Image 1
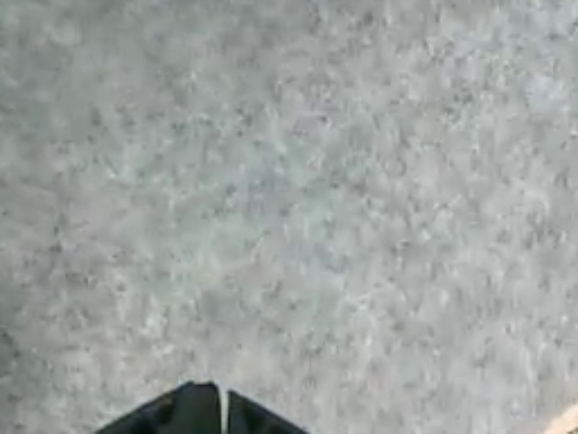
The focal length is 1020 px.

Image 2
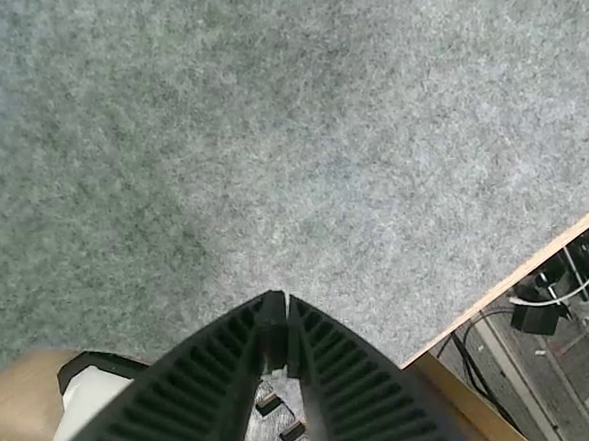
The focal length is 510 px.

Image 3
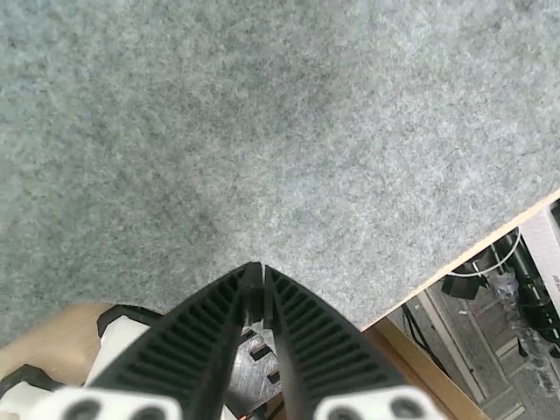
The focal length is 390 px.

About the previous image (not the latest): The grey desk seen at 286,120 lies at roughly 20 centimeters from the camera.
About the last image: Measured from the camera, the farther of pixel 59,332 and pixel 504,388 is pixel 504,388.
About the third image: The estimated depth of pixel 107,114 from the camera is 17 centimeters.
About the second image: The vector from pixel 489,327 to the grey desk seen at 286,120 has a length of 91 centimeters.
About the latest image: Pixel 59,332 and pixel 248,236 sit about 10 centimeters from each other.
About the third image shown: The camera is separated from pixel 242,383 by 21 centimeters.
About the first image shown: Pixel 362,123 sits 22 centimeters from the camera.
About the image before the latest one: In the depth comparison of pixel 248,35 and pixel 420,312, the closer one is pixel 248,35.
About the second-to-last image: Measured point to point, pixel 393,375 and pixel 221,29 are 14 centimeters apart.
